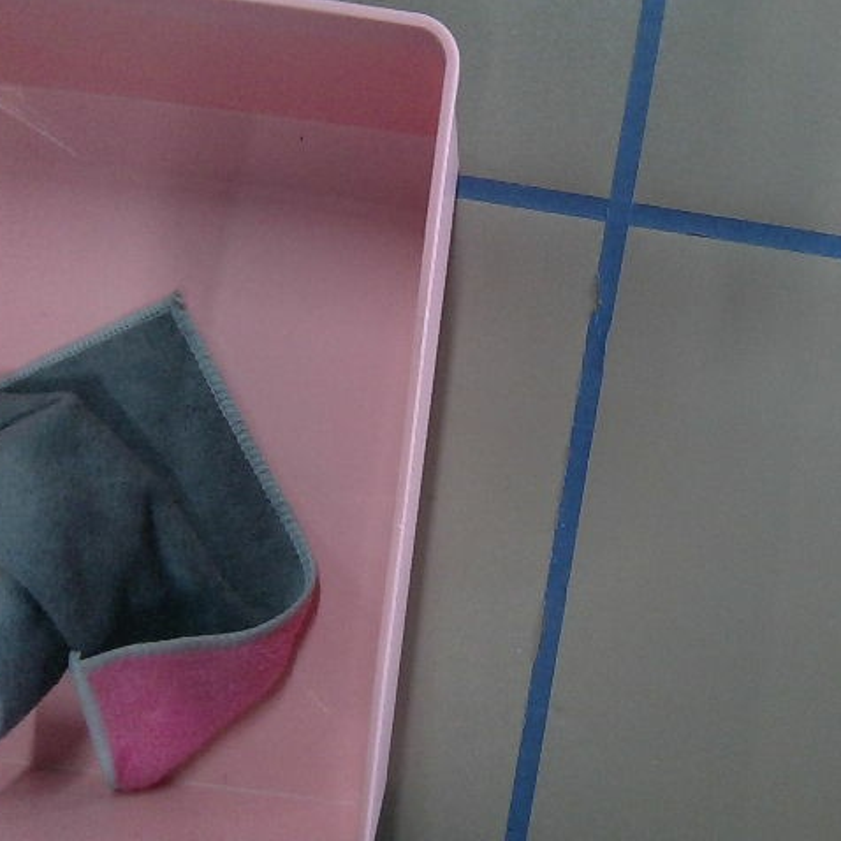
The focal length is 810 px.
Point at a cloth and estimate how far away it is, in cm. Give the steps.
Pixel: (132, 560)
Endpoints: (146, 308), (146, 787)
Size in pixels = 787 − 308 = 479 px
Physical size ≈ 21.1 cm
Distance = focal length × physical size / size in pixels = 810 × 21.1 / 479 = 35.7 cm
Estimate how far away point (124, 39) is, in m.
0.30
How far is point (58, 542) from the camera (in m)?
0.31
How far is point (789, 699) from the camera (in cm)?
37.4
